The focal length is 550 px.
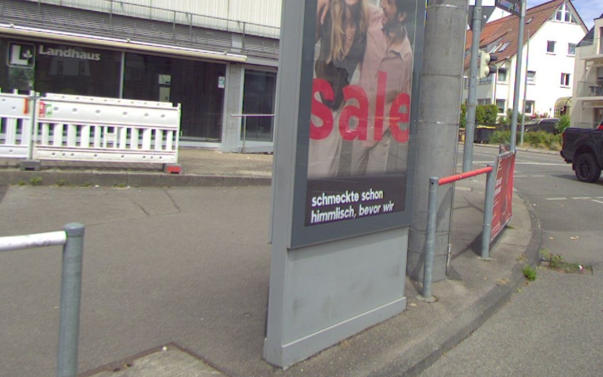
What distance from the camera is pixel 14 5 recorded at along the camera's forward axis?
40.5 feet

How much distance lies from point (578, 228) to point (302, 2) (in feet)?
21.1

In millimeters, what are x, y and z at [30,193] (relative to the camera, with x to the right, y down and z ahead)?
(-3610, 49, 7585)

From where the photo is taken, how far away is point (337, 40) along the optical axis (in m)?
3.31

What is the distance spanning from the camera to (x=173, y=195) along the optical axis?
815cm

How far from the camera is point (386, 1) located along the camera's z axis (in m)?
3.68

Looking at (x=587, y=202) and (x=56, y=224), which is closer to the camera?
(x=56, y=224)

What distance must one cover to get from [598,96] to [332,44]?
124 ft

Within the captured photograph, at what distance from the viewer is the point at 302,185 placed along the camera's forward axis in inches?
126

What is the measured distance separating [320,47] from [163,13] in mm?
11622

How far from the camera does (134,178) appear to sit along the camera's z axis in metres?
8.72

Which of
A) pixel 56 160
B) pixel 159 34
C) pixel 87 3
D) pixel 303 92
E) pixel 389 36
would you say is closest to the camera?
pixel 303 92

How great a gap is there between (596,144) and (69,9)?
43.8 feet

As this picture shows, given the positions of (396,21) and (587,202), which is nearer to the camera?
(396,21)

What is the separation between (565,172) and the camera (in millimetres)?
15903

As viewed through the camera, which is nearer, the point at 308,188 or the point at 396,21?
the point at 308,188

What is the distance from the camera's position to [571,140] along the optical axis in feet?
48.3

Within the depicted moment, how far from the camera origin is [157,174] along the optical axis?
8841 mm

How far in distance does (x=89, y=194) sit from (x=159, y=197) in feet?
3.05

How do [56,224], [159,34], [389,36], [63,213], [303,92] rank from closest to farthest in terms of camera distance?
[303,92], [389,36], [56,224], [63,213], [159,34]

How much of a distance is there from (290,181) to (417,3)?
5.83 feet

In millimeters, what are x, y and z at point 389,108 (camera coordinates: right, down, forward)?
(626, -546, 3841)

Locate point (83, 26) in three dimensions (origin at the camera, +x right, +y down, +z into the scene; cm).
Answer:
(-507, -364, 1280)
